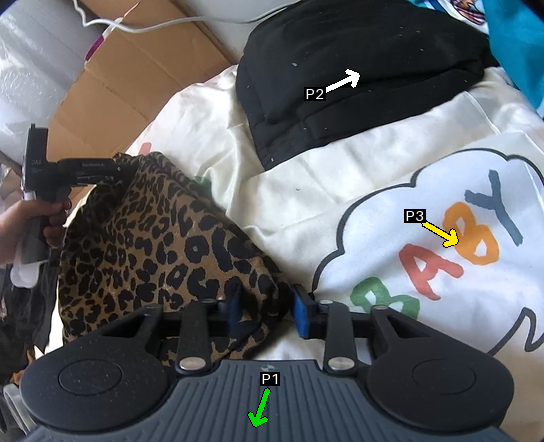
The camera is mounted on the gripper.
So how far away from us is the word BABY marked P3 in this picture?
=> Somewhere near 4.6 inches.
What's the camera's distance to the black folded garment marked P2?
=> That's 6.4 inches.
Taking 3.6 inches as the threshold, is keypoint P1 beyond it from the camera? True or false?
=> false
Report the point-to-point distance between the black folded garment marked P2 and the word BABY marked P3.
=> 5.6 inches or so.
